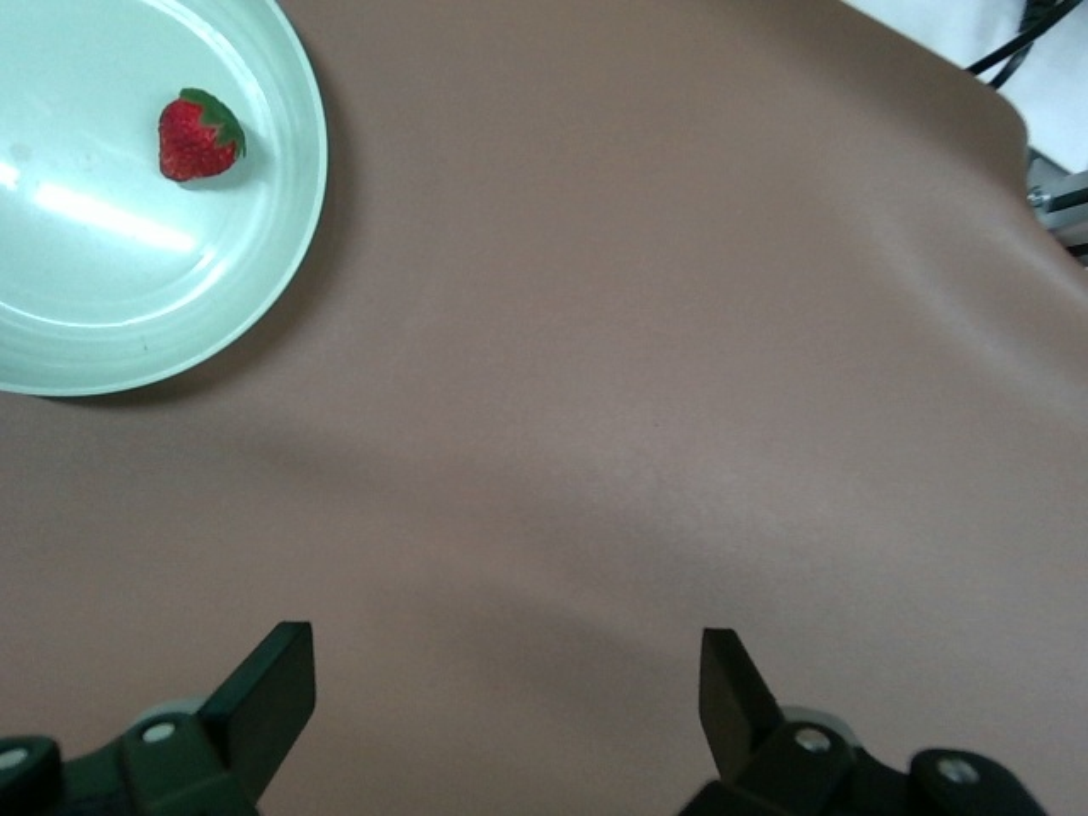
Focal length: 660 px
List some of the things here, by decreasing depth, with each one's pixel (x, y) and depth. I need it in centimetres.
1. light green plate: [114, 274]; 27.5 cm
2. red strawberry: [199, 136]; 26.3 cm

